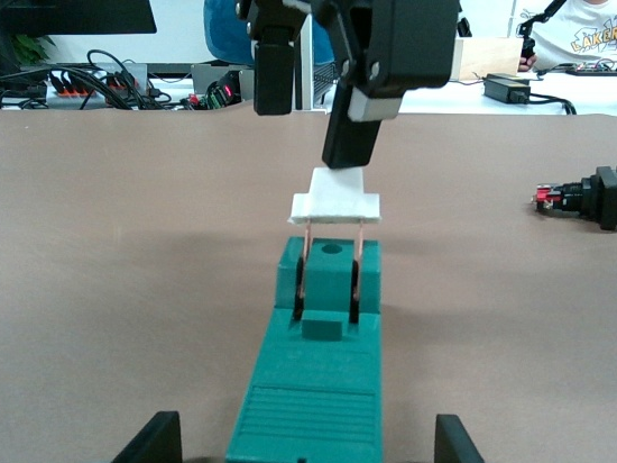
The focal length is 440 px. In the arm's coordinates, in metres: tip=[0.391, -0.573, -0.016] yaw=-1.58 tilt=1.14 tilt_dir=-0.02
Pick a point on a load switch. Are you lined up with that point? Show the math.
Load switch: at (312, 381)
Spot straight below the gripper: (309, 439)
Offset right in the picture ≈ 0.002 m
Offset up in the picture ≈ -0.007 m (measured parallel to the ground, though from here the point appears above the landing spot)
Picture right, in the arm's axes = (cos(yaw), sin(yaw)) = (cos(-1.58), sin(-1.58)) = (-0.009, -1.000)
Picture up, in the arm's axes = (-sin(yaw), cos(yaw)) = (1.000, -0.009)
Move = offset right × picture right + offset up × picture up = 0.002 × (-0.009, -1.000) + (-0.007) × (1.000, -0.009) = (-0.007, -0.002) m
Goal = tip + move = (0.391, -0.573) + (-0.007, -0.002) = (0.384, -0.575) m
Length of the move = √((-0.007)² + (-0.002)²) = 0.007 m
Lined up (within 0.02 m)? 0.007 < 0.02, so yes
